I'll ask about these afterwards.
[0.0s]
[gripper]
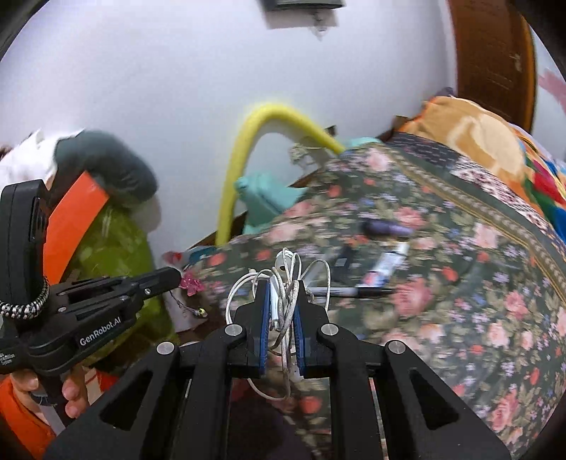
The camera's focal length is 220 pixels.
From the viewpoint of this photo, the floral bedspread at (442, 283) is 0.226 meters away.
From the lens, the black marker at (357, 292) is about 0.257 meters away.
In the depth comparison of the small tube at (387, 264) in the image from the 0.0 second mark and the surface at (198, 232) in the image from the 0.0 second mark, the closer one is the small tube at (387, 264) in the image from the 0.0 second mark.
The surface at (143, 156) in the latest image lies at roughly 0.677 meters from the camera.
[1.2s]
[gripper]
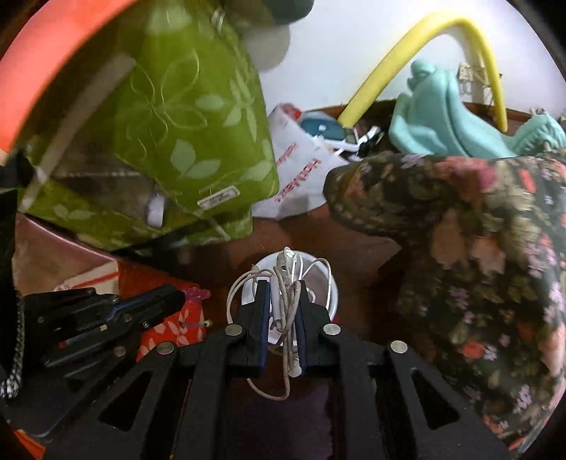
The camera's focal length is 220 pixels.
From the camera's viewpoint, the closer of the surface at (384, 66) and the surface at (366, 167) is the surface at (366, 167).
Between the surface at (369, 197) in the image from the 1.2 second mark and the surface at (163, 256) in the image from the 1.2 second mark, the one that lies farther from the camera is the surface at (163, 256) in the image from the 1.2 second mark.
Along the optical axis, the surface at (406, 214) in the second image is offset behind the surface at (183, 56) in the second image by 0.103 meters.
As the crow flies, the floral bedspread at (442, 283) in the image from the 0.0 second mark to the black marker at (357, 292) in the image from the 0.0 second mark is 0.125 meters.
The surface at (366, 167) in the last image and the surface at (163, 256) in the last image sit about 0.739 meters from each other.
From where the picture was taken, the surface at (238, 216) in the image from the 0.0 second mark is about 1.045 meters away.
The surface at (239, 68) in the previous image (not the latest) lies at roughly 0.666 meters from the camera.
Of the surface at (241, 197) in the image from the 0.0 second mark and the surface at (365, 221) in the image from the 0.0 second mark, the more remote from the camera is the surface at (241, 197) in the image from the 0.0 second mark.
